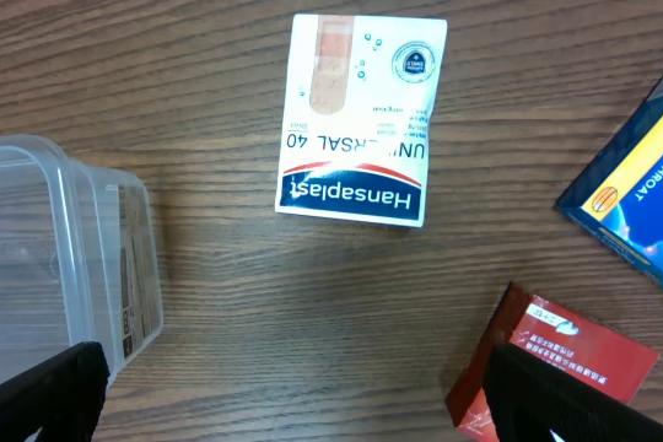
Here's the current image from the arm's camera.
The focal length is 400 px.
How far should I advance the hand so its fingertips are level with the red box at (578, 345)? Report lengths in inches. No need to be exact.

In the gripper's forward direction, the gap from the tips to the red box at (578, 345) measures 4 inches.

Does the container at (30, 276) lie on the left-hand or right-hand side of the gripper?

Relative to the gripper, the container at (30, 276) is on the left.

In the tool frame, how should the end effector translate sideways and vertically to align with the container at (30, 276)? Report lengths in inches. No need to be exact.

In the gripper frame, pointing the fingers straight at the container at (30, 276) calls for a shift of 7 inches left and 3 inches down.

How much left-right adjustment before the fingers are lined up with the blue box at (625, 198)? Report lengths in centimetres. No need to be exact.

The sideways correction needed to align the end effector with the blue box at (625, 198) is 17 centimetres right.

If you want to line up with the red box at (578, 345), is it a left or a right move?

The red box at (578, 345) is positioned to the gripper's right.

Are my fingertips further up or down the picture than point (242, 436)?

In the picture, the fingertips appear further up.

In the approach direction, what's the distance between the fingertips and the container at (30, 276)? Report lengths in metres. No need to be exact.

The forward distance from the fingertips along the gripper's pointing direction to the container at (30, 276) is 0.16 metres.

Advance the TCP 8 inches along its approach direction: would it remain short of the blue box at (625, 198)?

No

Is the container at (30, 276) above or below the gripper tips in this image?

In the image, the container at (30, 276) is above the gripper tips.

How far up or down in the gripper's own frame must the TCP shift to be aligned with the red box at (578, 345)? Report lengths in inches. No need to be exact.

The up/down offset of the red box at (578, 345) from the tool axis, in the gripper's own frame, is 3 inches down.

